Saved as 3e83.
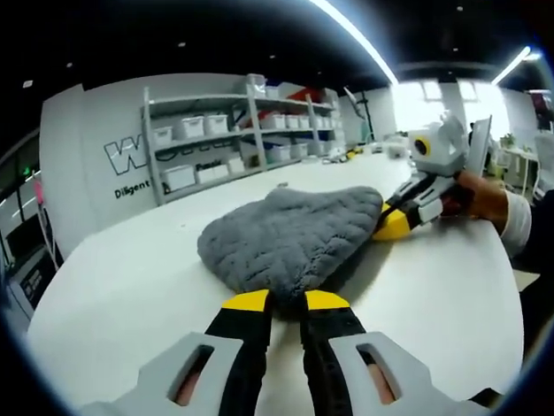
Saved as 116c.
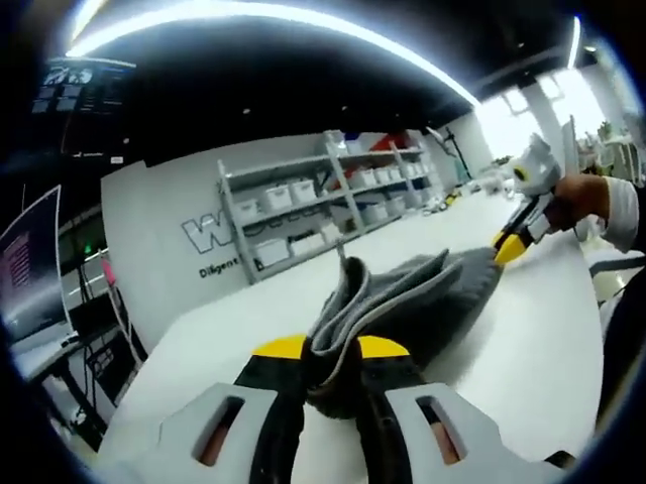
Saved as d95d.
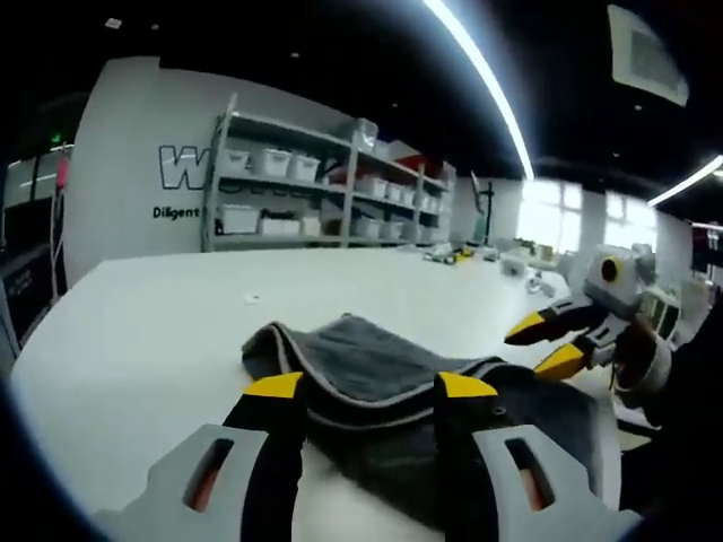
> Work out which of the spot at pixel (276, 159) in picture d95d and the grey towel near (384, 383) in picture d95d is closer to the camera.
The grey towel near (384, 383) in picture d95d
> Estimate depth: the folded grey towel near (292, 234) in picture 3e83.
~17 cm
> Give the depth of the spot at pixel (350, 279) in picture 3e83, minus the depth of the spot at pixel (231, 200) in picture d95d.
-212 cm
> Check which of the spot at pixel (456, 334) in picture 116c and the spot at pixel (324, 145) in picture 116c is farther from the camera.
The spot at pixel (324, 145) in picture 116c
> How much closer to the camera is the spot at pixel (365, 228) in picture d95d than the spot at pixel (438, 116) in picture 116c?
120 cm
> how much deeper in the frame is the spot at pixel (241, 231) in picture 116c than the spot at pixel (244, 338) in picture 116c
~171 cm
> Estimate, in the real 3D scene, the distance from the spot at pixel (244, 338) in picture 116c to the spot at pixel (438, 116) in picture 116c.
~630 cm
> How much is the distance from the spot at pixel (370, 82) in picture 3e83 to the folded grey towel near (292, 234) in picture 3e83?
~619 cm
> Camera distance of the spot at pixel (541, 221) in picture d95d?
~451 cm
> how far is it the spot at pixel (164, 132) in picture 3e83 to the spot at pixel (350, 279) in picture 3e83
~237 cm
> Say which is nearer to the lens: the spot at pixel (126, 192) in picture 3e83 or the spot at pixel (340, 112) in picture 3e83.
The spot at pixel (126, 192) in picture 3e83
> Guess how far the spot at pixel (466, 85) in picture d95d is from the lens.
~224 cm
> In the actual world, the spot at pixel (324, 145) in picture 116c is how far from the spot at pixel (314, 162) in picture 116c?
~48 cm
